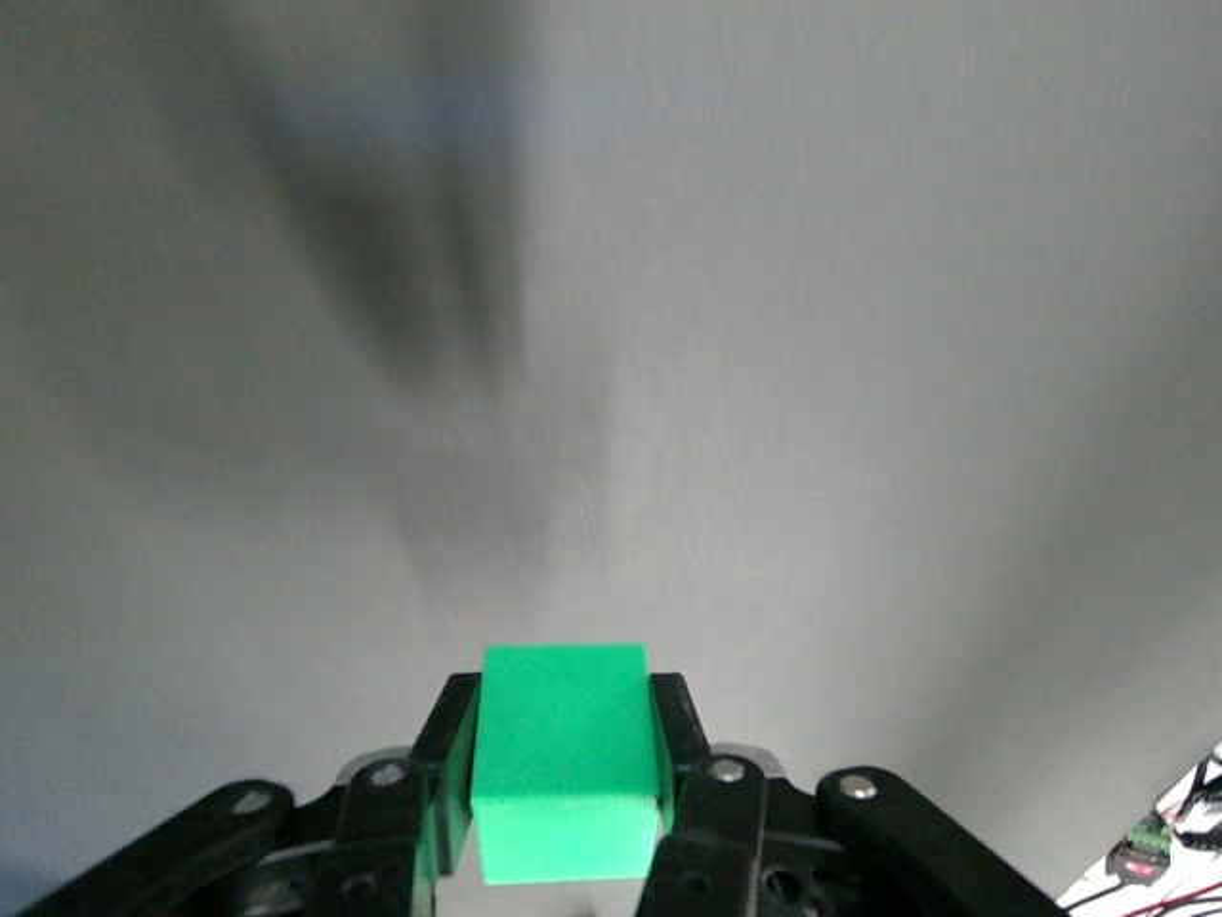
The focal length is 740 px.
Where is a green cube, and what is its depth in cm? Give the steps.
Position in the image: (566, 759)
Edge pixels: (562, 647), (566, 880)
Size in pixels = sqrt((566 - 562)^2 + (880 - 647)^2) = 233 px
Actual size ≈ 4.6 cm
Depth = focal length * actual size / size in pixels = 740 * 4.6 / 233 = 14.6 cm
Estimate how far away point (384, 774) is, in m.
0.117
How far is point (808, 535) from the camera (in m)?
0.255
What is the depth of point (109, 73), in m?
0.140
